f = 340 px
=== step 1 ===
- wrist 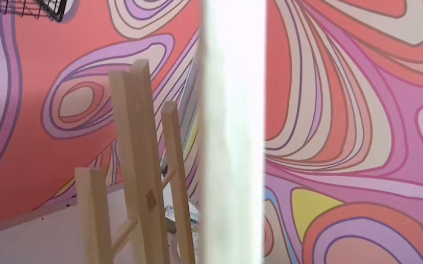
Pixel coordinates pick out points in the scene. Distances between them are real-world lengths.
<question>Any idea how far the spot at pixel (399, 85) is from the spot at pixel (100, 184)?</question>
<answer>48.2 cm</answer>
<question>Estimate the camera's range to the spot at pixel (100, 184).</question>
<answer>19.7 cm</answer>
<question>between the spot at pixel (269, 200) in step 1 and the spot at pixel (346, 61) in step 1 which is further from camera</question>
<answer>The spot at pixel (269, 200) in step 1</answer>
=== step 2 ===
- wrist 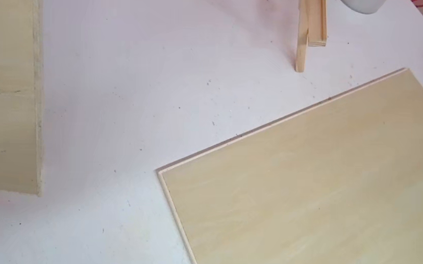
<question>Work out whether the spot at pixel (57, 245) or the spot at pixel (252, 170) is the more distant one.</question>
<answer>The spot at pixel (252, 170)</answer>
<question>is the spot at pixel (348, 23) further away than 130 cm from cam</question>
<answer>No</answer>
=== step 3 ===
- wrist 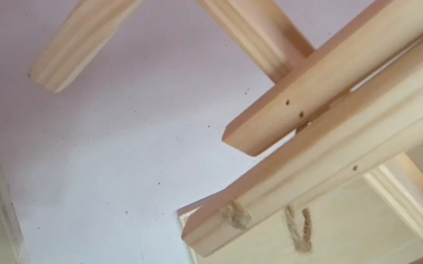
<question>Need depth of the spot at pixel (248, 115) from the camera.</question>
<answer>12.5 cm</answer>
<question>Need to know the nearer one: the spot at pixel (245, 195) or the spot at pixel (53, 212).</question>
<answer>The spot at pixel (245, 195)</answer>
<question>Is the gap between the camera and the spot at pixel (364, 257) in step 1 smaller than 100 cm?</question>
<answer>Yes</answer>
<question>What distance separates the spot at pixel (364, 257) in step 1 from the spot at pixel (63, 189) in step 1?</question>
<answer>54.8 cm</answer>
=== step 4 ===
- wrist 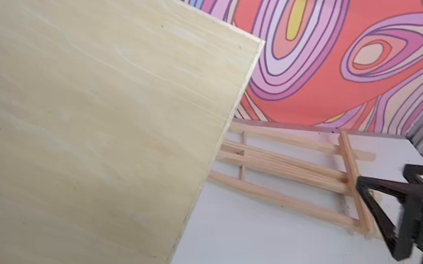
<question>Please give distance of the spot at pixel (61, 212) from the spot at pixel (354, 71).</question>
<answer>64.3 cm</answer>
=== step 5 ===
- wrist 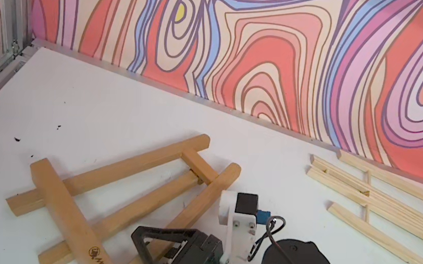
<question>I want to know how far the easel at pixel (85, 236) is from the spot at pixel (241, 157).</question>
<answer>28.8 cm</answer>
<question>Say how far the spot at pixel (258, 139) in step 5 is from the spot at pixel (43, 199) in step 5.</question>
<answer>36.3 cm</answer>
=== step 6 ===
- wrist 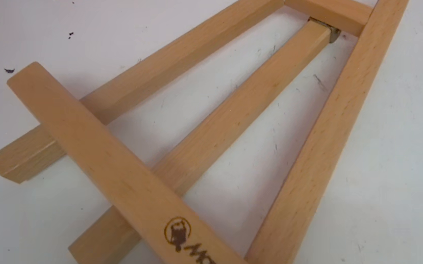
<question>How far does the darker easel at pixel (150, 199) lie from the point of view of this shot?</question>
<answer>15.0 cm</answer>
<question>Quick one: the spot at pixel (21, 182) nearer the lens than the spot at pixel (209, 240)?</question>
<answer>No</answer>
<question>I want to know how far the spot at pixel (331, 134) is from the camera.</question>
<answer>18.3 cm</answer>
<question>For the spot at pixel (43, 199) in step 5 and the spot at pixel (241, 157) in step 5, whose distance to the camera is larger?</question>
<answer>The spot at pixel (241, 157) in step 5</answer>
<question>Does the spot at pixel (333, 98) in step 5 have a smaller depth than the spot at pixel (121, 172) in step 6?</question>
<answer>No</answer>
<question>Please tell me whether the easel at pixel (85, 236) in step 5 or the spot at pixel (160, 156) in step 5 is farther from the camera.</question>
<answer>The spot at pixel (160, 156) in step 5</answer>
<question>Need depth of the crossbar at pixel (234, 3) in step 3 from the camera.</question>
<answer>11.4 cm</answer>
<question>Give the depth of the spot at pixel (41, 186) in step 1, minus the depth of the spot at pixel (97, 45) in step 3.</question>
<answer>49.8 cm</answer>
